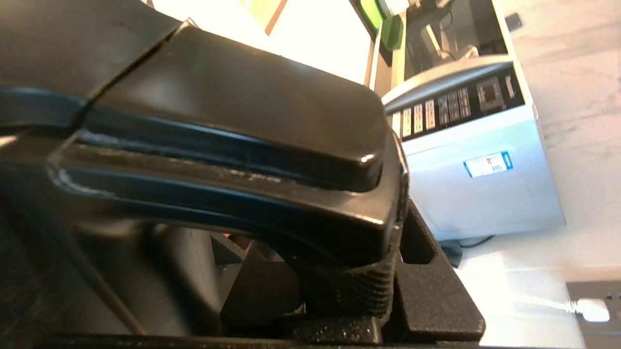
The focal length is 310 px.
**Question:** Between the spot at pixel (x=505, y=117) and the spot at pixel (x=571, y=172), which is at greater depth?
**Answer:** The spot at pixel (x=571, y=172).

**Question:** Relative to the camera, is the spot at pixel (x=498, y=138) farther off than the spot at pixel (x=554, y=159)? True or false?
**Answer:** False.

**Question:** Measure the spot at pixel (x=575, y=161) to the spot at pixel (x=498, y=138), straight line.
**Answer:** About 349 mm.

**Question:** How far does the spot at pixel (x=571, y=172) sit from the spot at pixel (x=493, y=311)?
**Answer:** About 340 mm.

